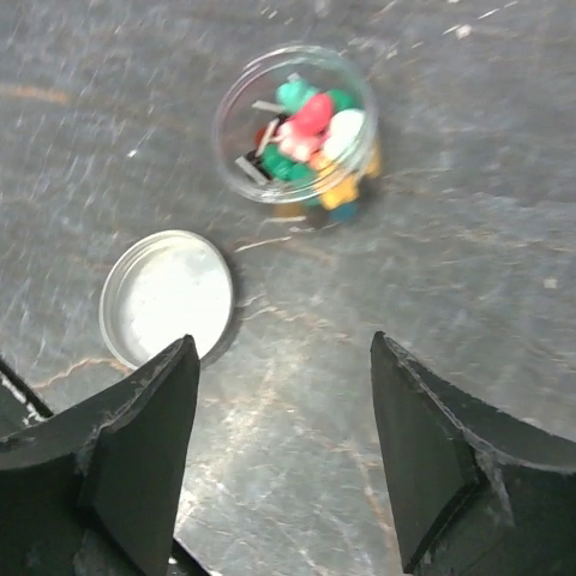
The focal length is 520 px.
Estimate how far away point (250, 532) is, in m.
0.27
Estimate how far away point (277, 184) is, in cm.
27.3
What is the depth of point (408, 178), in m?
0.29
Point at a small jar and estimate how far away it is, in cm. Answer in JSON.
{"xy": [311, 192], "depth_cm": 25.6}
